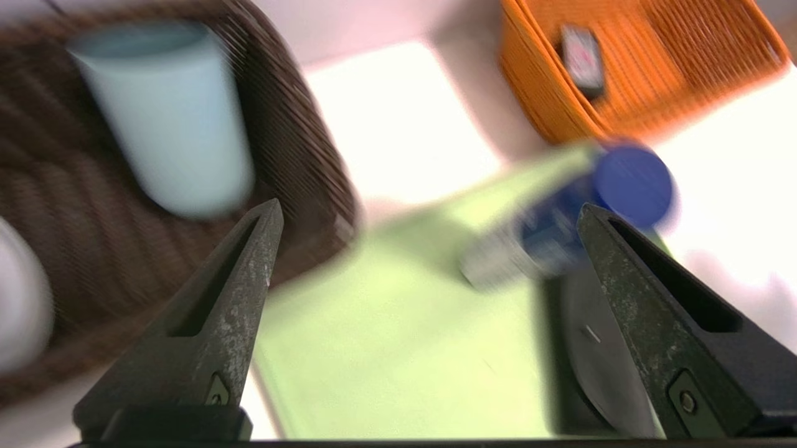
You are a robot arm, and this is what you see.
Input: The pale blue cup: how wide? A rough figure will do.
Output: 82 mm
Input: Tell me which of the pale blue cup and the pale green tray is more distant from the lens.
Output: the pale green tray
